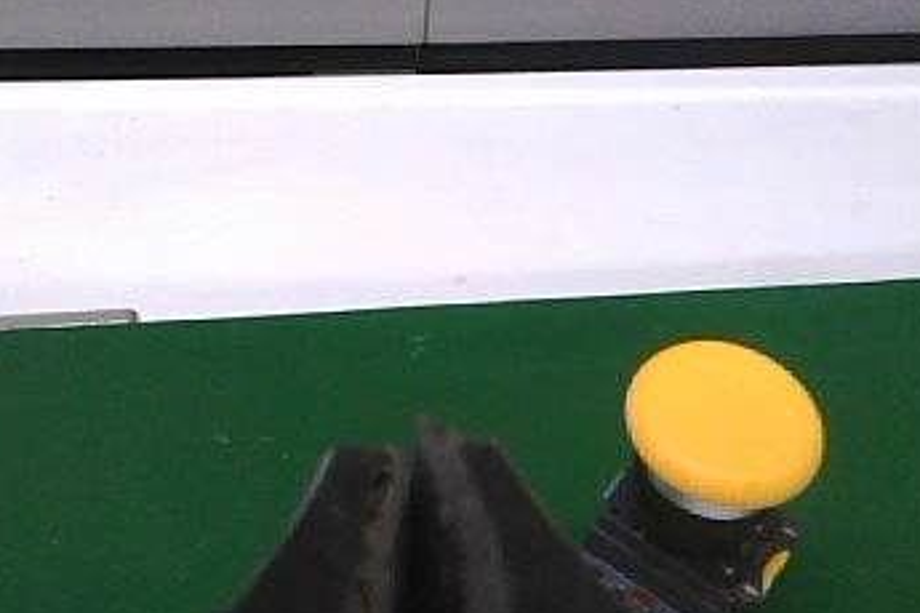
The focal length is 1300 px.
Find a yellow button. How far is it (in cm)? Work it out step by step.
Location: (726, 427)
Edges: (629, 386), (819, 459)
Size in the image = √((819 − 629)² + (459 − 386)²) = 204 px
Actual size ≈ 3.7 cm
Distance = focal length × actual size / size in the image = 1300 × 3.7 / 204 = 23.6 cm
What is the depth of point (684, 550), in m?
0.275
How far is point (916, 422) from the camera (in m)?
0.349
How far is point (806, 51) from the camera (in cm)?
56.6
